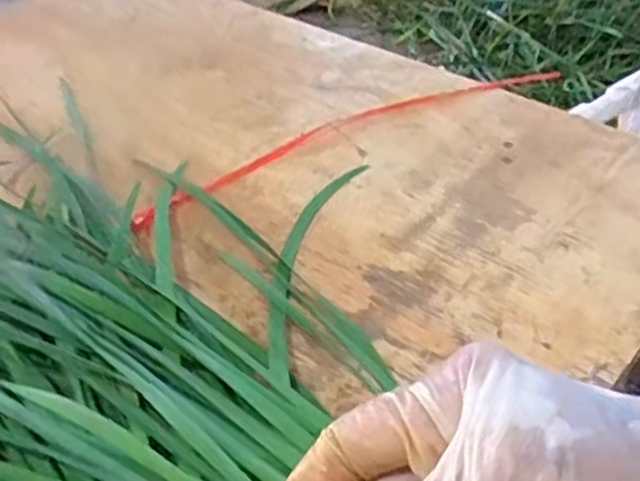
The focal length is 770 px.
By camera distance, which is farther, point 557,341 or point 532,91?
point 532,91

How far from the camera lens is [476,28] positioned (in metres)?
1.565

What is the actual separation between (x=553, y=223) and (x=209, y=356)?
0.214 meters

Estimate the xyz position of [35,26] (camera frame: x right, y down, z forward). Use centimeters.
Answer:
(-23.8, -17.9, 65.0)

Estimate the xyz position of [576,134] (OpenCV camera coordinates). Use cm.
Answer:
(16.5, -6.8, 49.8)

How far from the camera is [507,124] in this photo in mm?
514

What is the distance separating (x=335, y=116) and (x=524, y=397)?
0.359 meters

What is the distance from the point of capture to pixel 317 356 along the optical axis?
1.209ft

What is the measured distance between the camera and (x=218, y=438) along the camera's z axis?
0.983ft

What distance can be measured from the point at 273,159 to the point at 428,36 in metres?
1.226

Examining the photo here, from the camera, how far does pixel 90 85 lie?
57.1 cm

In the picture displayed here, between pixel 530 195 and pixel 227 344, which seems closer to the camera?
pixel 227 344

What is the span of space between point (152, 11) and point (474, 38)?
1024mm

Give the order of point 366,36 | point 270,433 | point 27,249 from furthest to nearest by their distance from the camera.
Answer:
point 366,36, point 27,249, point 270,433

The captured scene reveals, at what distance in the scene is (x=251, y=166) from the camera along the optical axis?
0.491 metres

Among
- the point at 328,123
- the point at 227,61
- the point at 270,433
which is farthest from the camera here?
the point at 227,61

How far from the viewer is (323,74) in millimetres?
574

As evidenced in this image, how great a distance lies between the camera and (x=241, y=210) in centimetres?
45.6

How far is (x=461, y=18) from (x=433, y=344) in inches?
53.17

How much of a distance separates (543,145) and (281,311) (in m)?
0.226

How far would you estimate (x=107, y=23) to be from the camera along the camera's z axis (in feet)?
2.140

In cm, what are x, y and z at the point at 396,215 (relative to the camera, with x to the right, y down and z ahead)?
(4.4, -1.4, 44.8)
